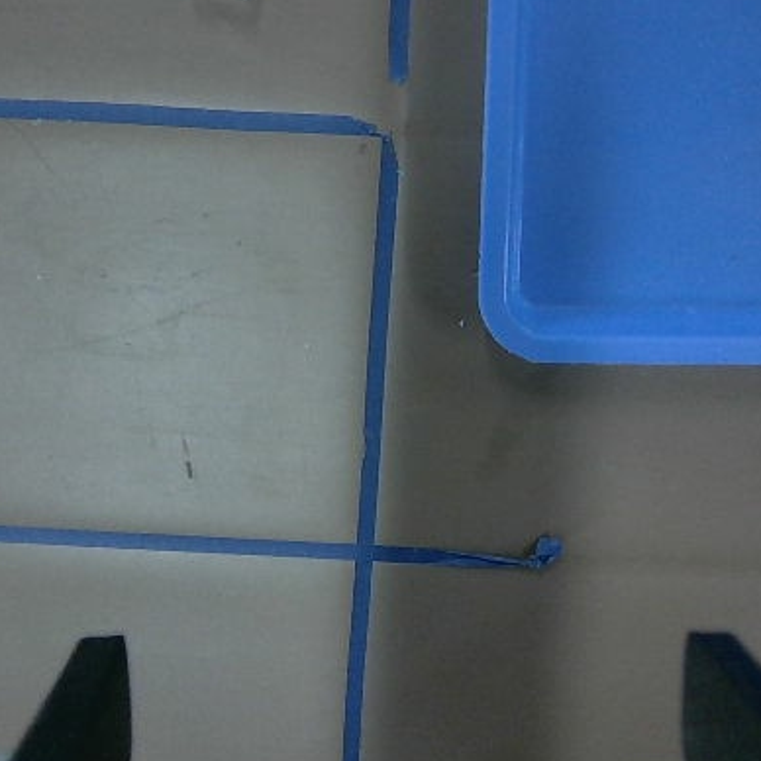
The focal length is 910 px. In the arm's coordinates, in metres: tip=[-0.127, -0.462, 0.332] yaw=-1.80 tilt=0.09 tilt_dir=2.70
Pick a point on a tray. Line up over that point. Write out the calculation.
Tray: at (724, 93)
Where the gripper would land: (375, 304)
Gap right in the image ≈ 0.180 m
Gap up in the image ≈ 0.110 m
Image right, in the arm's axes = (cos(yaw), sin(yaw)) = (cos(-1.80), sin(-1.80)) = (-0.227, -0.974)
Image up, in the arm's axes = (-sin(yaw), cos(yaw)) = (0.974, -0.227)
Move = gap right × image right + gap up × image up = 0.180 × (-0.227, -0.974) + 0.110 × (0.974, -0.227) = (0.066, -0.200) m
Target = tip + move = (-0.127, -0.462) + (0.066, -0.200) = (-0.061, -0.662) m
Length of the move = √(0.066² + (-0.200)²) = 0.211 m
Lined up already (within 0.02 m)? 0.211 ≥ 0.02, so no
